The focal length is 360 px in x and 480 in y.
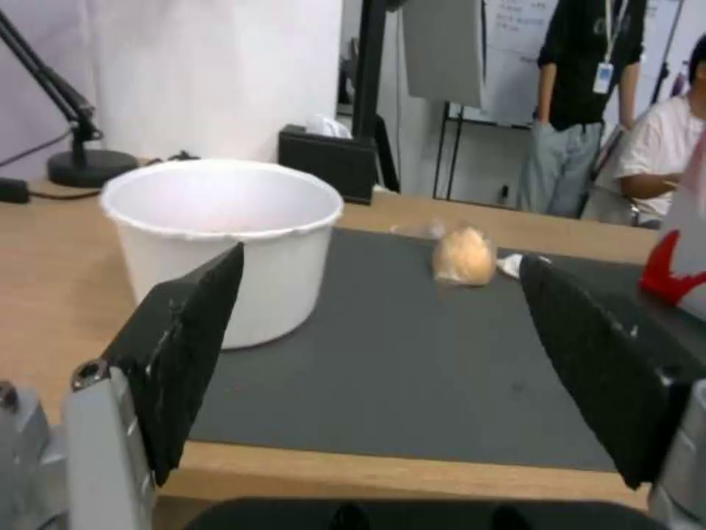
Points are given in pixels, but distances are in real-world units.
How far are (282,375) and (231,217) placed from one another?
0.705 ft

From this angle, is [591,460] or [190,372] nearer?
[190,372]

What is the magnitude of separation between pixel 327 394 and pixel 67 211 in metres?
0.488

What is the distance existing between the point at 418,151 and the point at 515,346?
112.03 inches

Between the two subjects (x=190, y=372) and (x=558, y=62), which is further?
(x=558, y=62)

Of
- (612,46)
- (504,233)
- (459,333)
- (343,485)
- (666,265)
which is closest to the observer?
(343,485)

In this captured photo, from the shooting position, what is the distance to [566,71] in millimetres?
1985

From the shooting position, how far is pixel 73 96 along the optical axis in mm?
624

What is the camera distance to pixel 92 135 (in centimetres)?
64.7

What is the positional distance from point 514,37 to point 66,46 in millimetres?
2843

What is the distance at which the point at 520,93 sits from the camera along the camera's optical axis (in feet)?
9.214

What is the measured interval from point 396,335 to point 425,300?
0.081 meters

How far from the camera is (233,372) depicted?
11.94 inches

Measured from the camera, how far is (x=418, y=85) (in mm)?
2031

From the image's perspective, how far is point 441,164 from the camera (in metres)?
3.023

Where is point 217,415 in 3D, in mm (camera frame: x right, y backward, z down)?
(-101, -266, 85)

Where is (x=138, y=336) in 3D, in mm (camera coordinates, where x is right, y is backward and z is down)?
(-48, -80, 12)

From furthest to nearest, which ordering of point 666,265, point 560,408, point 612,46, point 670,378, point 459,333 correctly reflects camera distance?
point 612,46 → point 666,265 → point 459,333 → point 560,408 → point 670,378

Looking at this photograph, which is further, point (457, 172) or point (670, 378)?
point (457, 172)

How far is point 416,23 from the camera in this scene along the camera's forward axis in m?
1.845

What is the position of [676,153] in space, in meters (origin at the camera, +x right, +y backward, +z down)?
(1.672, -1.832, -0.428)

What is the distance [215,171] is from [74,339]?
8.14 inches

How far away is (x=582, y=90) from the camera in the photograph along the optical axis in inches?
78.05
